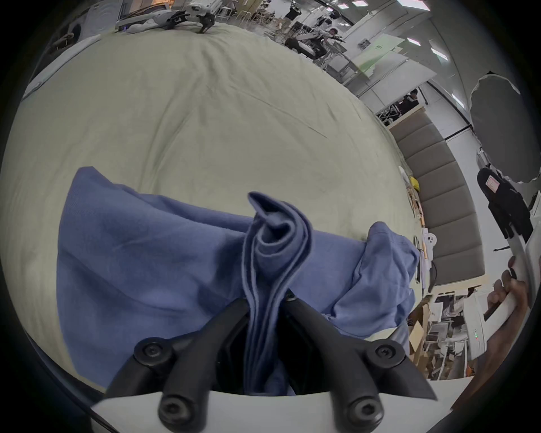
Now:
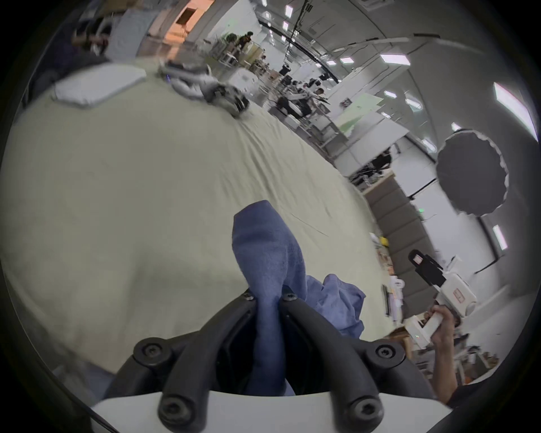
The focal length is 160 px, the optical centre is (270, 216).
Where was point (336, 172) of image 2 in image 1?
[351, 95]
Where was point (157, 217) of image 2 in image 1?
out of view
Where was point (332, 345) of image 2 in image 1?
on the gripper
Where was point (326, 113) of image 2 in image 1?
[342, 52]
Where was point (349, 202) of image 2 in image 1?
[369, 123]
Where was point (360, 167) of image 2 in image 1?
[385, 109]
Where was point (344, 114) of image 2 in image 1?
[363, 54]
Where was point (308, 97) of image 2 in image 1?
[320, 36]
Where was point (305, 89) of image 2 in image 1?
[315, 28]
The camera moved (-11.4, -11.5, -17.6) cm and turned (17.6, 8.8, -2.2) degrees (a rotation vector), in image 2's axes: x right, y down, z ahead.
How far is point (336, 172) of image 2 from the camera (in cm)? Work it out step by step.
Same point in image 1: (351, 95)
Lens distortion: too large to triangulate
Depth by eye ≈ 106.3 cm
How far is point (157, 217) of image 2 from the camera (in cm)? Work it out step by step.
Same point in image 1: out of view, so can't triangulate
Depth by eye ≈ 19.2 cm
